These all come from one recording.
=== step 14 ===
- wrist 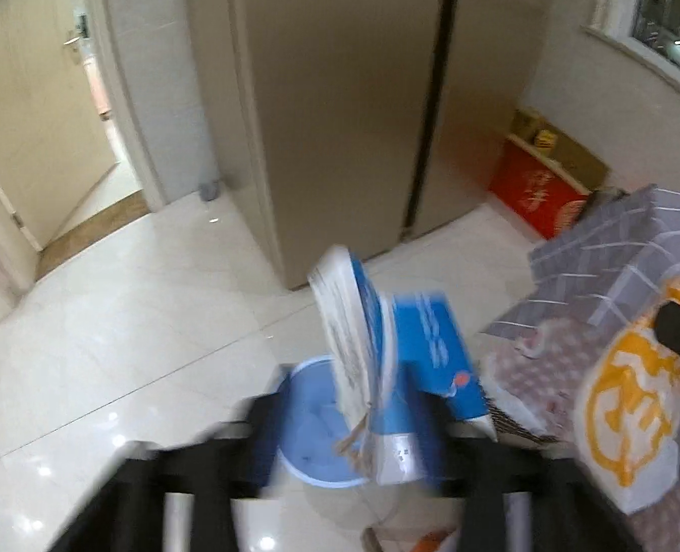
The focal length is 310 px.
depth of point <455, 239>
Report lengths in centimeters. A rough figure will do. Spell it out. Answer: One hundred twelve centimetres.
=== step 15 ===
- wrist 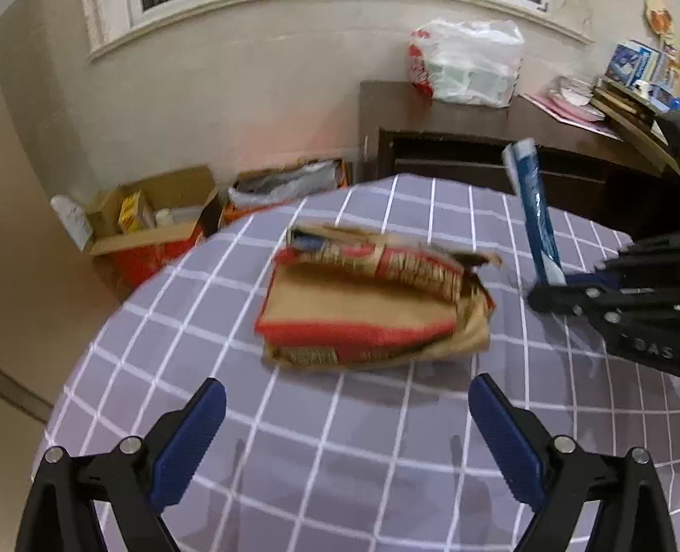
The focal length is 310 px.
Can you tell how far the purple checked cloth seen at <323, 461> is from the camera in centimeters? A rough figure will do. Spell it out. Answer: Eleven centimetres.
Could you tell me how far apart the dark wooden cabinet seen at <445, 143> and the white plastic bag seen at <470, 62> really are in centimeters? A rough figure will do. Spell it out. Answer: Twenty-seven centimetres.
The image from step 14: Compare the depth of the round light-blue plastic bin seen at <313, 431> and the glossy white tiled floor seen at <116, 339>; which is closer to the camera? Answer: The round light-blue plastic bin.
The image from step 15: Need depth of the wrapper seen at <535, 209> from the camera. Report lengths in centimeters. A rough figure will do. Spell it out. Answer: Fifteen centimetres.
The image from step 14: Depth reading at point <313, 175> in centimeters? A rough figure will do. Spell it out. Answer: Sixty-seven centimetres.
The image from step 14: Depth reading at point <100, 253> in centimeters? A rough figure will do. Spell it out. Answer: One hundred five centimetres.
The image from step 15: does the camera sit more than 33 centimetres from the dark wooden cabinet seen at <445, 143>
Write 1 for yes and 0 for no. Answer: 1
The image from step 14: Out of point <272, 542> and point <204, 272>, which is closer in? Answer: Point <272, 542>.
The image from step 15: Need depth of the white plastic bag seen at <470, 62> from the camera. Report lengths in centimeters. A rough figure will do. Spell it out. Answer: Fifty-four centimetres.
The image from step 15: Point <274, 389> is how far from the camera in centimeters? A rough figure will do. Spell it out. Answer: Fourteen centimetres.
